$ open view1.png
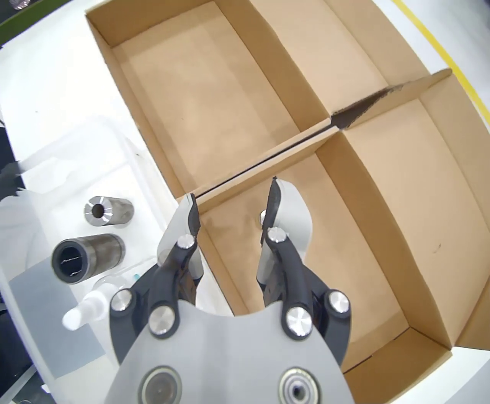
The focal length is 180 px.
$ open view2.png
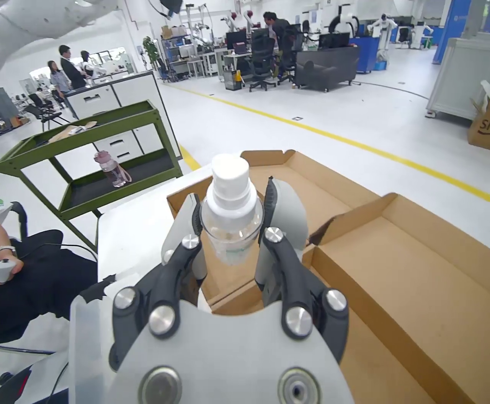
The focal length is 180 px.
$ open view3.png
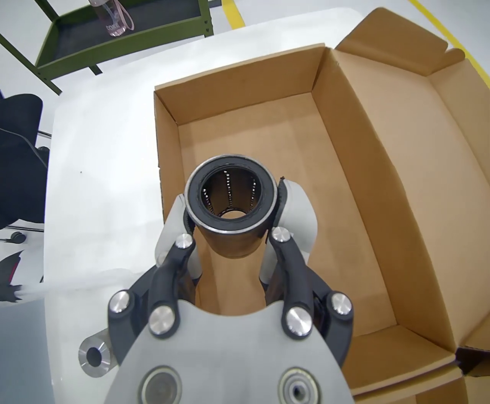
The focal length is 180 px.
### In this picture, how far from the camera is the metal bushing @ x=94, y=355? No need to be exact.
about 16 centimeters

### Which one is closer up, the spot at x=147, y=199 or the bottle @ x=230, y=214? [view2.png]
the bottle @ x=230, y=214

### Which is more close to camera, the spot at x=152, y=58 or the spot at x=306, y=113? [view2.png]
the spot at x=306, y=113

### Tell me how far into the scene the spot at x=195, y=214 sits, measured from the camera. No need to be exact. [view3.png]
about 10 centimeters

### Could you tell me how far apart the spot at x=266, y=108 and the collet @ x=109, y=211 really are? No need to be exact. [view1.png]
about 26 centimeters

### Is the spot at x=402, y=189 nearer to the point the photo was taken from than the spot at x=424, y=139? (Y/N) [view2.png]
Y

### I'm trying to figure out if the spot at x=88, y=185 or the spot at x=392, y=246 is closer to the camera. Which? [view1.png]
the spot at x=392, y=246

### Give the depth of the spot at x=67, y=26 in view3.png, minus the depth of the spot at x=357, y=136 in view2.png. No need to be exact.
-98 centimeters

